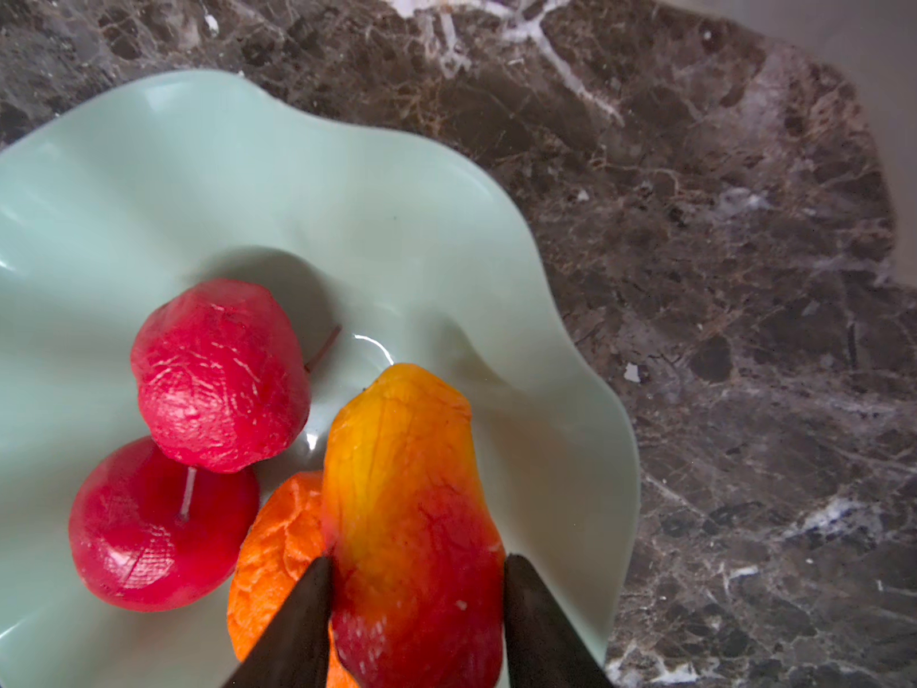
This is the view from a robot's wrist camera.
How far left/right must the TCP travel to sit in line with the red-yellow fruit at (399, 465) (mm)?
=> 4 mm to the left
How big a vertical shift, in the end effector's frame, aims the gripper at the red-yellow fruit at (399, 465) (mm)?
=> 28 mm up
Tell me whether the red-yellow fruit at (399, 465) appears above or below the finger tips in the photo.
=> above
